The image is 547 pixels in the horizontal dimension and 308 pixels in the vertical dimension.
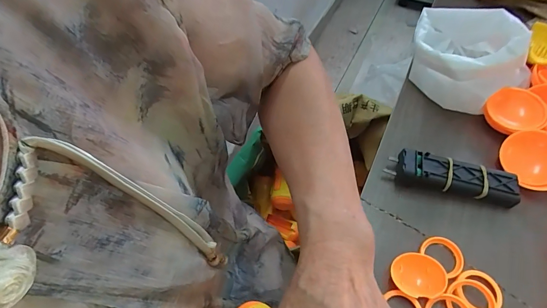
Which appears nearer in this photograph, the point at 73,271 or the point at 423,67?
the point at 73,271

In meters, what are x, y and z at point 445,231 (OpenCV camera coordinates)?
(0.159, 0.072, 0.294)

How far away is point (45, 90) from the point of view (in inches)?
5.83

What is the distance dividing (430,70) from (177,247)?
12.85 inches

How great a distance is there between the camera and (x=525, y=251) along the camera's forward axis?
288mm

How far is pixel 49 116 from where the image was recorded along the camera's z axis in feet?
0.49

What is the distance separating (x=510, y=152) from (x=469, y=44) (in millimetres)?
143

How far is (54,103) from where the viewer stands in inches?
5.93

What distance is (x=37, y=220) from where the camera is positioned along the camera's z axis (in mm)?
149

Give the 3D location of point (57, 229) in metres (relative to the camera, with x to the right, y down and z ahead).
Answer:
(-0.104, 0.036, 0.154)

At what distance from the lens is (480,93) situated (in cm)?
33.9

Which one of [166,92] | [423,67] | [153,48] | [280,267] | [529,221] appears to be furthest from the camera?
[280,267]

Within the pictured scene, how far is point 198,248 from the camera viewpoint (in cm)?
23.1

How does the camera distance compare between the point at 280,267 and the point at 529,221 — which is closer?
the point at 529,221

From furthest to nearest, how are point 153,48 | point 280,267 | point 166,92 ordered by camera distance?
point 280,267 > point 166,92 > point 153,48

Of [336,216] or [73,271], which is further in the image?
[336,216]

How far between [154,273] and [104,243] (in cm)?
3.6

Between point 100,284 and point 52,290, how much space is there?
0.02m

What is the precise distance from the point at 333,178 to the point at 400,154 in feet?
0.39

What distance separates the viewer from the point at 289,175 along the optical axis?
0.26 meters

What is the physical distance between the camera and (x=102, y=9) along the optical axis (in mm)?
172

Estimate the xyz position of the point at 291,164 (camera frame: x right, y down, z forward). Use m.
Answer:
(0.015, 0.009, 0.254)

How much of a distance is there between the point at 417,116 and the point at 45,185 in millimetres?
346
